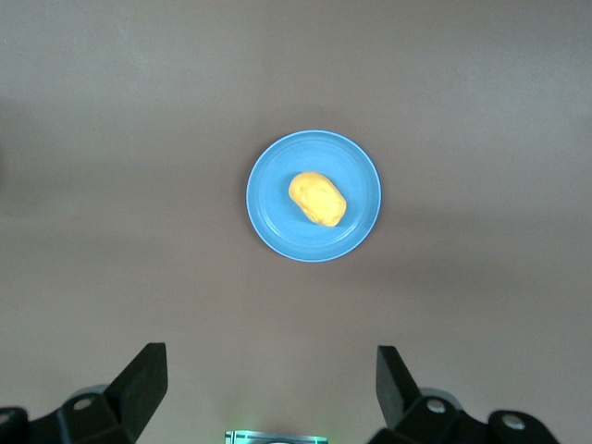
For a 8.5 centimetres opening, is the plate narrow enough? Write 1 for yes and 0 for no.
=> 0
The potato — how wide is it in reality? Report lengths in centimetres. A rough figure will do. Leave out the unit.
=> 5
